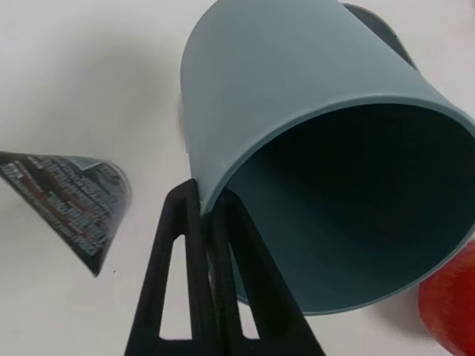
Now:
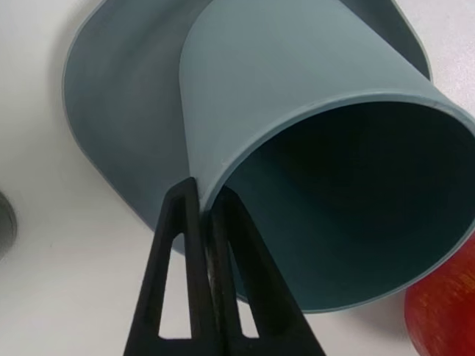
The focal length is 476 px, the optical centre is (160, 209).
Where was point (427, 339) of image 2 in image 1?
[438, 308]
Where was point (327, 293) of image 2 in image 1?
on the gripper
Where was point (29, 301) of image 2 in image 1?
[122, 266]
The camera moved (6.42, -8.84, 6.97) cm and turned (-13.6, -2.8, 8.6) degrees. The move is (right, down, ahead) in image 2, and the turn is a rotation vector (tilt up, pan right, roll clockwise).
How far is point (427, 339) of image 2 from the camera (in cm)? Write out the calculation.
Same point in image 1: (438, 308)
Lens distortion: small
Without the rotation = (438, 308) rotated by (13.6, 2.8, -8.6) degrees = (470, 150)
Parallax in y = 150 - 339 = -189 px
Pixels from centre = 150 - 209 = -59 px
Depth = (focal length * move down - pixels from centre * move ahead) / parallax = (476 * (-8.84) - (-59) * 6.97) / (-189) = (-4207.84 - (-411.23)) / (-189) = -3796.61 / (-189) = 20.1 cm
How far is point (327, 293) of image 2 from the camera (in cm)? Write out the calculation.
Same point in image 1: it moves with the camera, so can't triangulate
Depth by eye: about 12.7 cm
